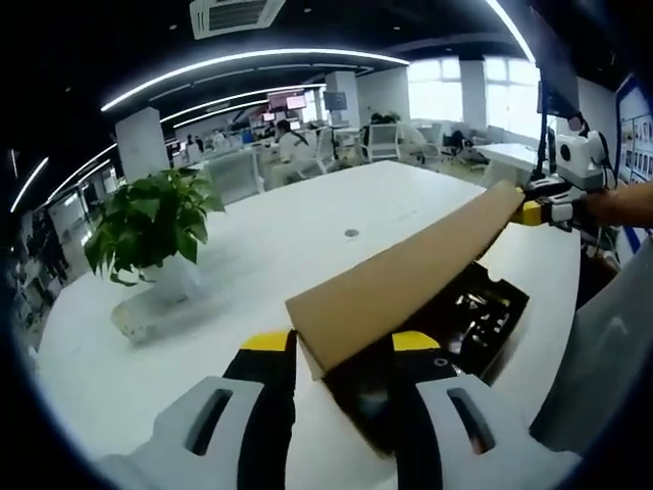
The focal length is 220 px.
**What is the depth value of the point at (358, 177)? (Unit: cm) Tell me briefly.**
The z-distance from the camera to the point at (358, 177) is 103.8 cm.

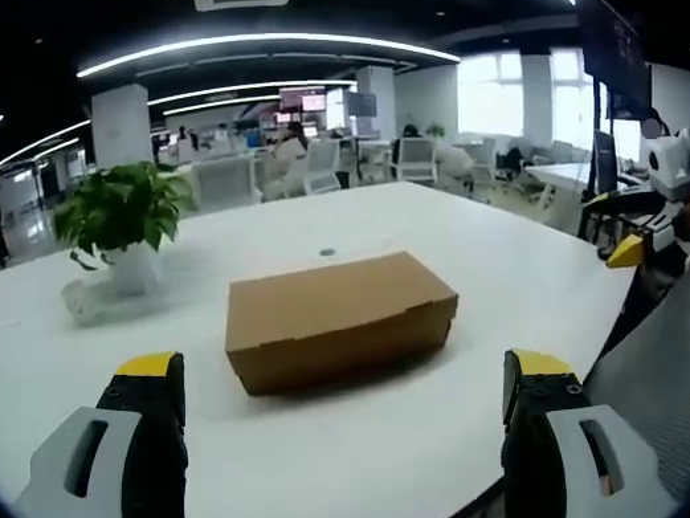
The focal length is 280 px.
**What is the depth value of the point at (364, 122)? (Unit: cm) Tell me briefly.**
The z-distance from the camera to the point at (364, 122) is 404.1 cm.

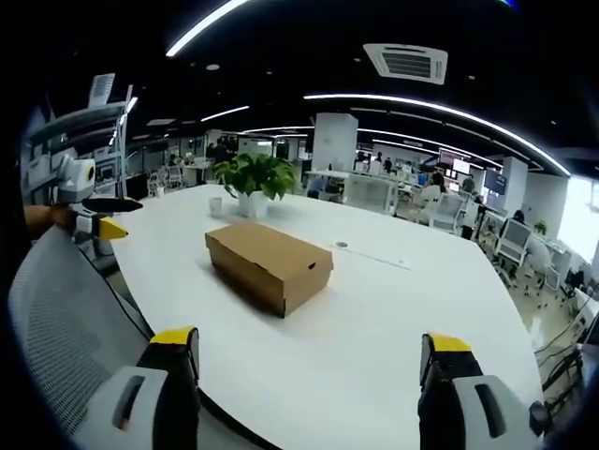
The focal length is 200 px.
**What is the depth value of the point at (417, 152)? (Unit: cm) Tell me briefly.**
The z-distance from the camera to the point at (417, 152) is 534.0 cm.

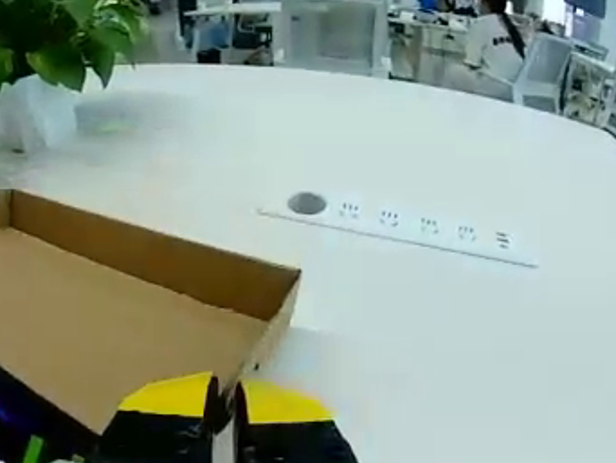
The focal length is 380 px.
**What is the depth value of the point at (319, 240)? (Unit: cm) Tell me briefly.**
The z-distance from the camera to the point at (319, 240) is 35.1 cm.

